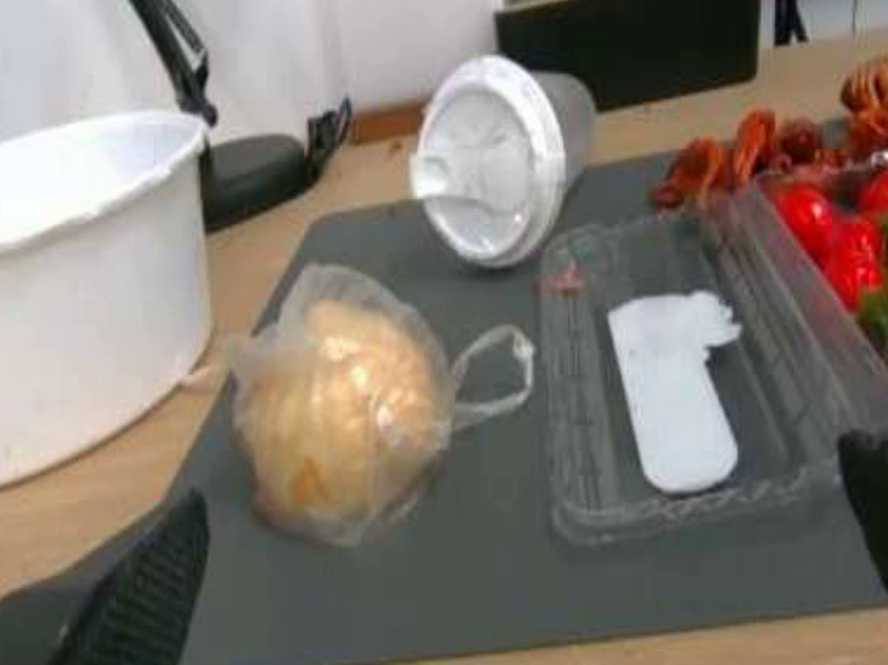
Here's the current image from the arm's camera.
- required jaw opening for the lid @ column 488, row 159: 8.7 centimeters
